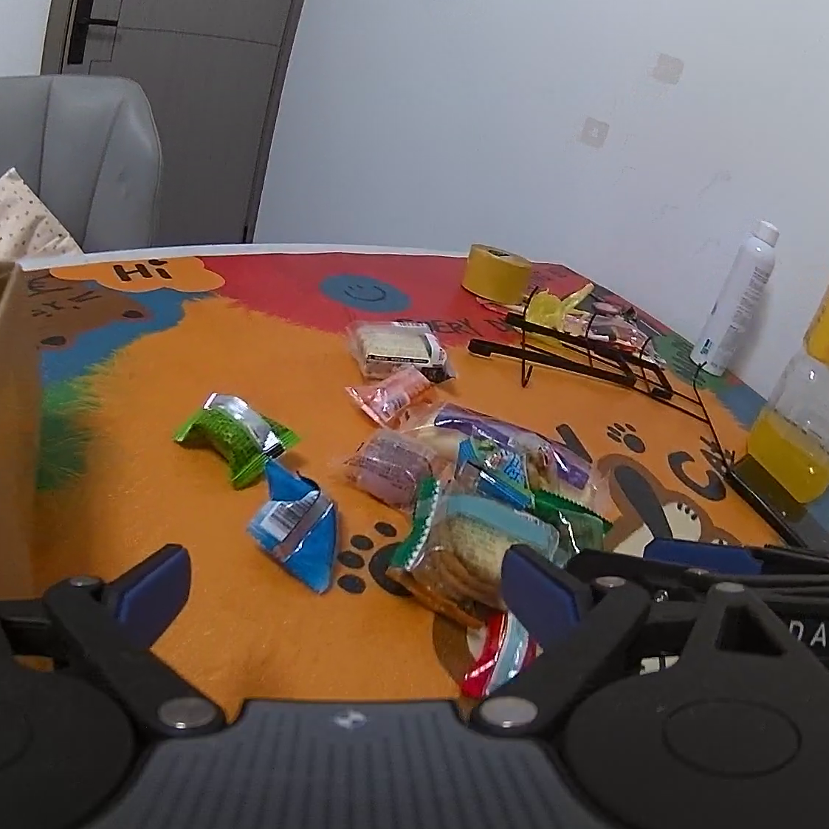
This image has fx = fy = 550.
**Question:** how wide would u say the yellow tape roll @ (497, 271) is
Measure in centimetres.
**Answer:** About 7.8 centimetres.

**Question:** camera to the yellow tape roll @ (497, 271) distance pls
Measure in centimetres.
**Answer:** Roughly 60.8 centimetres from the viewpoint.

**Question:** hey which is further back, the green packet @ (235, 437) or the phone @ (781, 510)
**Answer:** the phone

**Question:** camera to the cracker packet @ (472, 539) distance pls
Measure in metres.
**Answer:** Somewhere near 0.233 metres.

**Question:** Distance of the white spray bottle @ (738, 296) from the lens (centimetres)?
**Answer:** It's 60.6 centimetres away.

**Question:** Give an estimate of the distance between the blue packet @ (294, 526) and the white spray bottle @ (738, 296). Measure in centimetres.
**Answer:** Roughly 70.5 centimetres.

